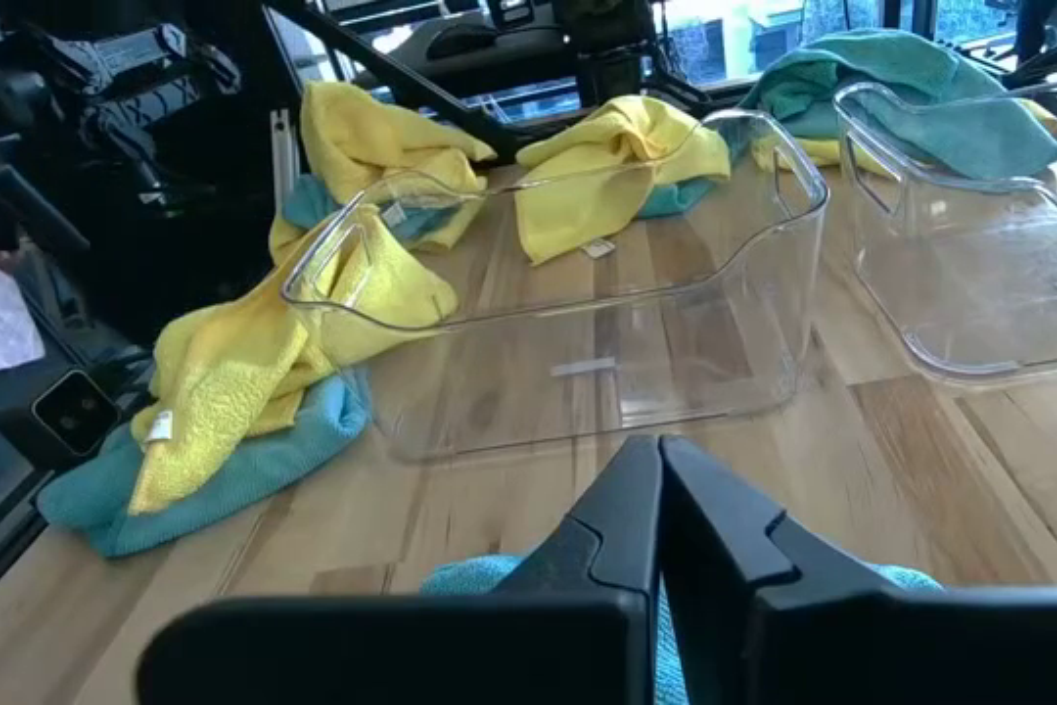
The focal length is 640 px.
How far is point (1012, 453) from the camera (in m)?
0.275
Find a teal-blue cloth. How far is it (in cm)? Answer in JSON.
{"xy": [85, 498], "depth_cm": 33.9}
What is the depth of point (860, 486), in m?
0.277
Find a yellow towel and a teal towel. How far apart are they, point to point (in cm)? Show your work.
Yellow towel: pixel (576, 212), depth ≈ 51.8 cm
Teal towel: pixel (985, 138), depth ≈ 49.5 cm
Offset across the image ≈ 32.7 cm
Depth offset = 51.8 - 49.5 = 2.3 cm
Straight-line distance = √(offset across the image² + depth offset²) = √(32.7² + 2.3²) = 32.8 cm
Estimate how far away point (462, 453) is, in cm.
34.4
